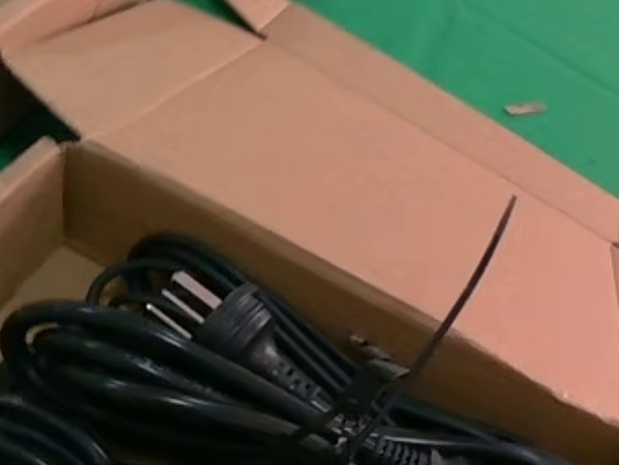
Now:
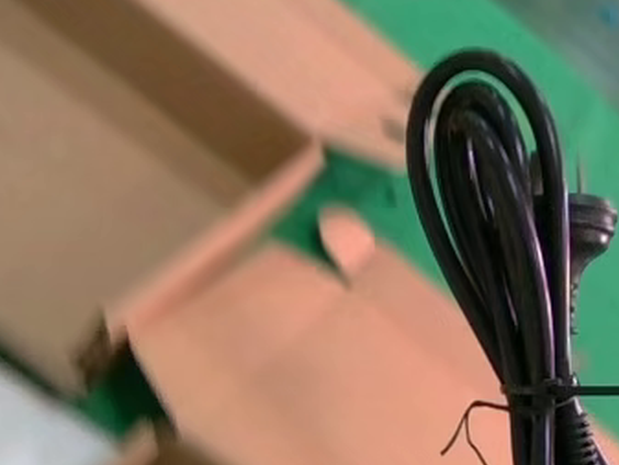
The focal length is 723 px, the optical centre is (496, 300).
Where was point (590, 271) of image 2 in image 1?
[530, 25]
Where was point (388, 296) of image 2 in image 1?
[311, 51]
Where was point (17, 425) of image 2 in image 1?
out of view
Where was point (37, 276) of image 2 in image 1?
out of view
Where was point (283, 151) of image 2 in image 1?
out of view
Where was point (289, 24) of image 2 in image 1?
out of view
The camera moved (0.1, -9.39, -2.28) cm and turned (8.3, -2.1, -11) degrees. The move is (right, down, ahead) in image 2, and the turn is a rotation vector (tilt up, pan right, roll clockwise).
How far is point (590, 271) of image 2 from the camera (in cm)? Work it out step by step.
Match in image 1: (530, 25)
Lens distortion: small
Without the rotation = (530, 25) rotated by (-8.3, 2.1, 11) degrees = (595, 151)
Shift in y = 151 - 271 = -120 px
Pixels from centre = 151 - 300 = -149 px
Depth = (focal length * move down - pixels from centre * move ahead) / shift = (723 * (-9.39) - (-149) * (-2.28)) / (-120) = (-6788.97 - 339.72) / (-120) = -7128.69 / (-120) = 59.4 cm
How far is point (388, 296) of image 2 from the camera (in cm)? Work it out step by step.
Match in image 1: (311, 51)
Lens distortion: small
Without the rotation = (311, 51) rotated by (-8.3, 2.1, 11) degrees = (384, 138)
Shift in y = 138 - 296 = -158 px
Pixels from centre = 138 - 300 = -162 px
Depth = (focal length * move down - pixels from centre * move ahead) / shift = (723 * (-9.39) - (-162) * (-2.28)) / (-158) = (-6788.97 - 369.36) / (-158) = -7158.33 / (-158) = 45.3 cm
